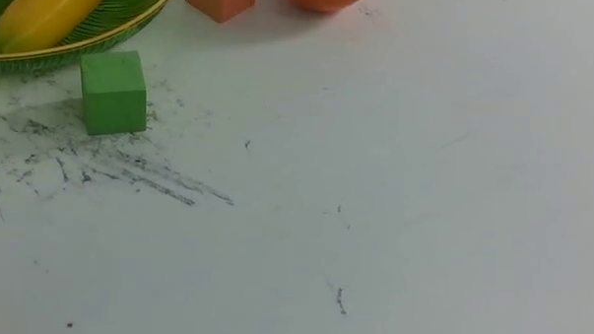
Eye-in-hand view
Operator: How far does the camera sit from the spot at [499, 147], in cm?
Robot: It's roughly 55.6 centimetres from the lens.
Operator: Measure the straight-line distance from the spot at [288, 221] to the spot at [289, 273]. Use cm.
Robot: Somewhere around 3.5 centimetres.
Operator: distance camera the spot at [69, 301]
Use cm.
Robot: I'd estimate 44.1 centimetres.
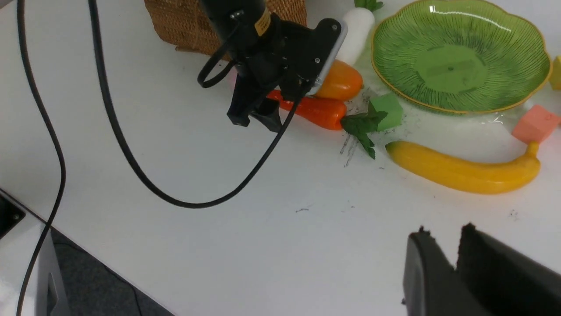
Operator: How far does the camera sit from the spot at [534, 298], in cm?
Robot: It's roughly 8.0 centimetres from the lens.
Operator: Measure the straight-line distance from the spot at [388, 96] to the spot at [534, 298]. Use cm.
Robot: Somewhere around 49.2 centimetres.
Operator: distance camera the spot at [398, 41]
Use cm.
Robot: I'd estimate 63.4 centimetres.
